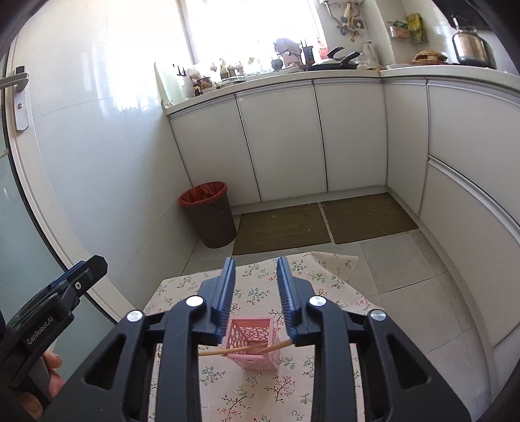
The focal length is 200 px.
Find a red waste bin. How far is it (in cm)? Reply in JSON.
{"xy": [204, 204], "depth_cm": 91.2}
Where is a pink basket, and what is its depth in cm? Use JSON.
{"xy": [244, 331], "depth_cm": 32.1}
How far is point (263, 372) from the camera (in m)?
0.289
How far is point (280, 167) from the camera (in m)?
1.083
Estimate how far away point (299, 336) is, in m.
0.063
